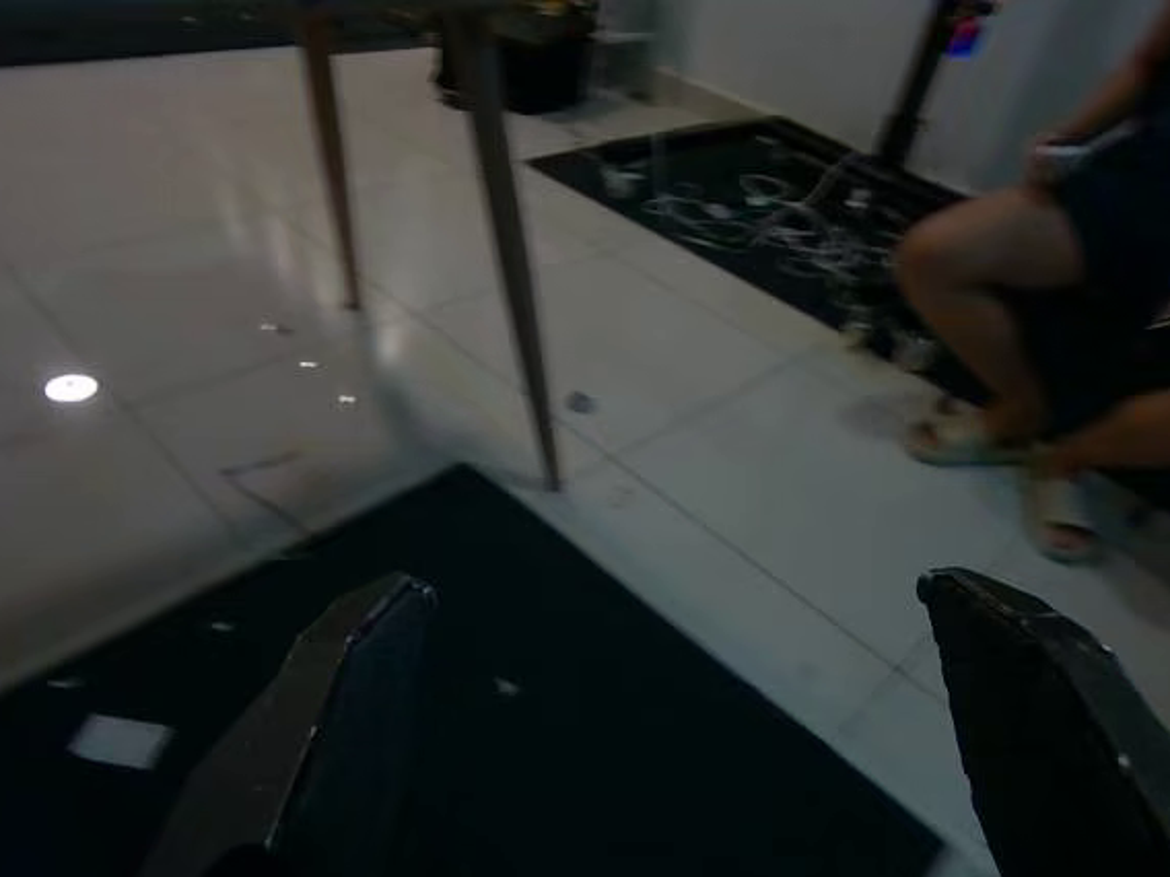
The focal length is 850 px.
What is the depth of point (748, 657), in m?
1.083
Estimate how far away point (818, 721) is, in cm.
102.7
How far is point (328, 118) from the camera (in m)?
1.292
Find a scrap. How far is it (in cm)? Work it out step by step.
Pixel: (120, 744)
Opposite edges: (74, 734), (164, 749)
Span in pixels = √((164 - 74)² + (749 - 734)²) = 91 px
True span ≈ 9.5 cm
Depth = focal length × true span / span in pixels = 850 × 9.5 / 91 = 88.7 cm
